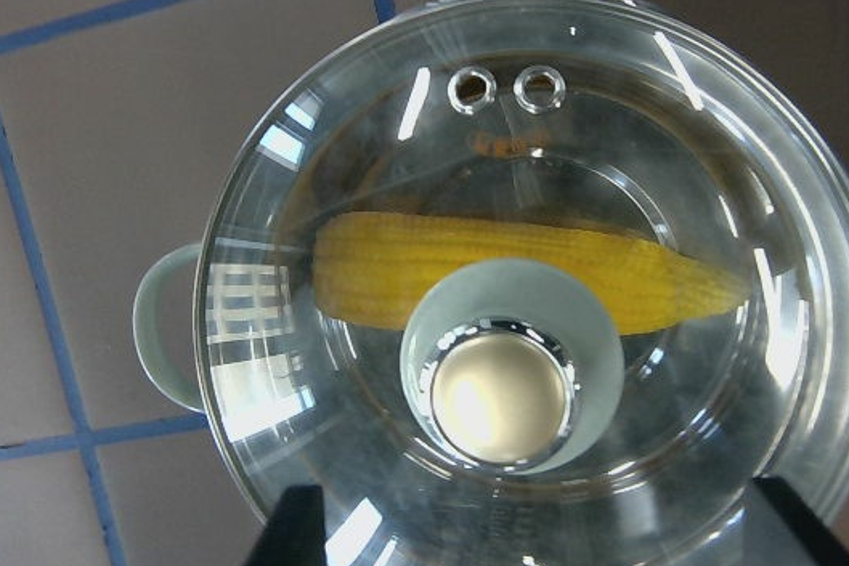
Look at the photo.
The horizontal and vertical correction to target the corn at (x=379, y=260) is 5cm to the left and 3cm up.
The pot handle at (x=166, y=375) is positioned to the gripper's left.
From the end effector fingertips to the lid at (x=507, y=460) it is 4cm.
